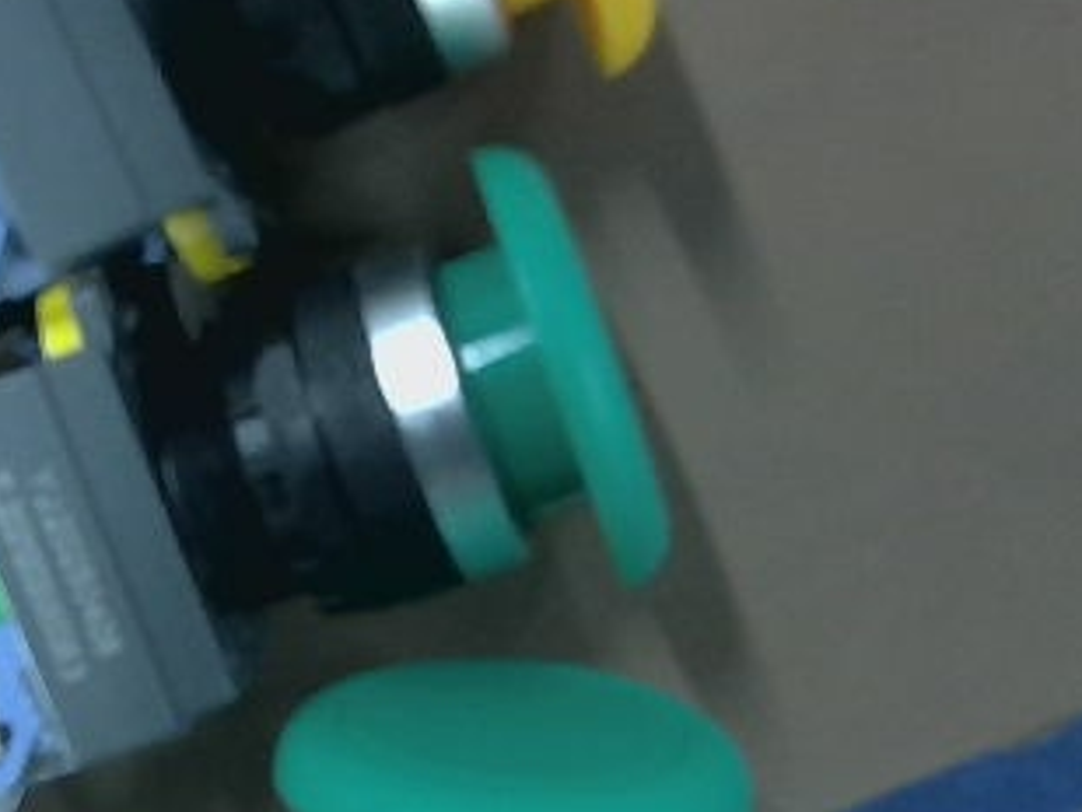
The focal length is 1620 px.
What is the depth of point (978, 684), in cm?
16.2
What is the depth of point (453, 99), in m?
0.155
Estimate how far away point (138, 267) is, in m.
0.138
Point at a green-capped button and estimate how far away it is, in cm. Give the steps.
Position in the image: (548, 778)
Edge pixels: (279, 749), (749, 796)
Size in the image = √((749 − 279)² + (796 − 749)²) = 472 px
Physical size ≈ 4.0 cm
Distance from the camera = focal length × physical size / size in the image = 1620 × 4.0 / 472 = 13.7 cm
